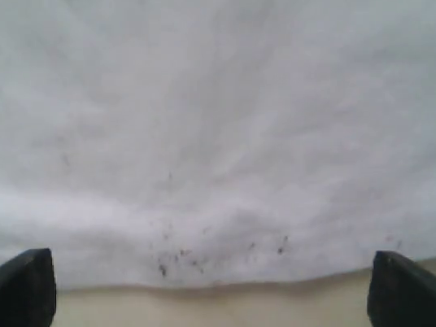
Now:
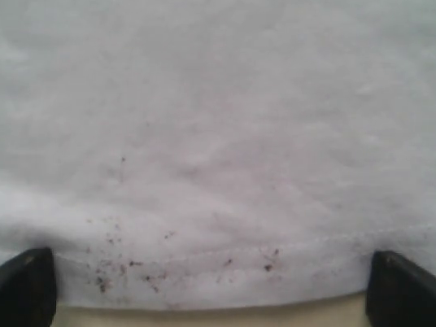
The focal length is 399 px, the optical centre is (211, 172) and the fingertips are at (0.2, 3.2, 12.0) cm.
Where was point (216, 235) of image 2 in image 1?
[241, 226]
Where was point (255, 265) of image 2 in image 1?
[271, 249]
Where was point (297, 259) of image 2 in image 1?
[303, 242]
